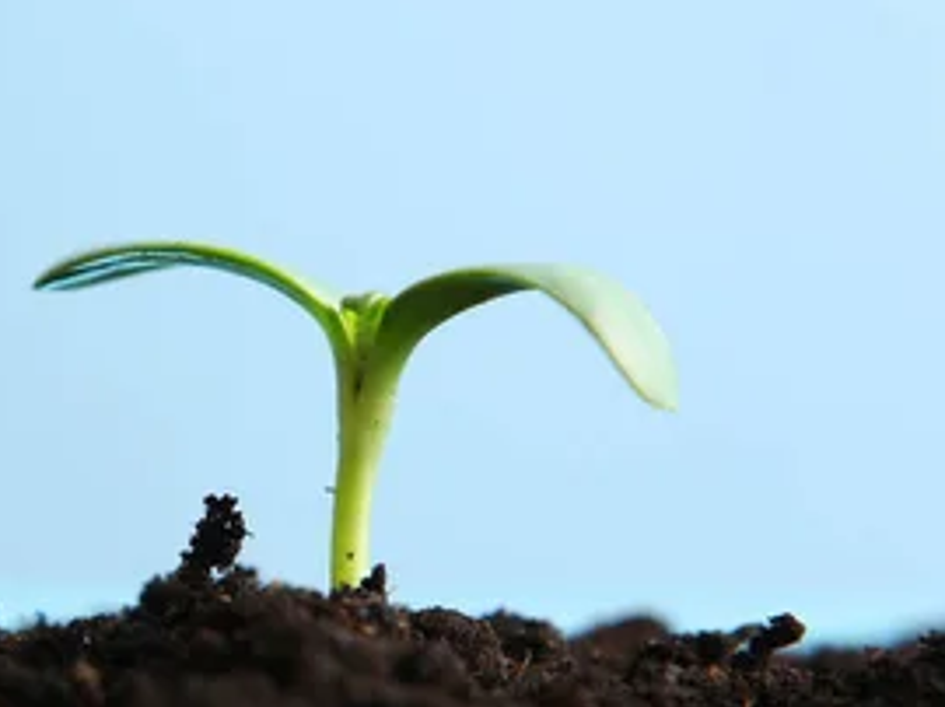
Prompt: The plant stem: how wide in millimeters?
Response: 3

Prompt: I need the length of the young sprout. (in millimeters)
Response: 55

Prompt: Camera distance of the young sprout in millimeters?
Response: 287

Prompt: What's the camera's distance to the plant stem in millimeters?
Response: 288

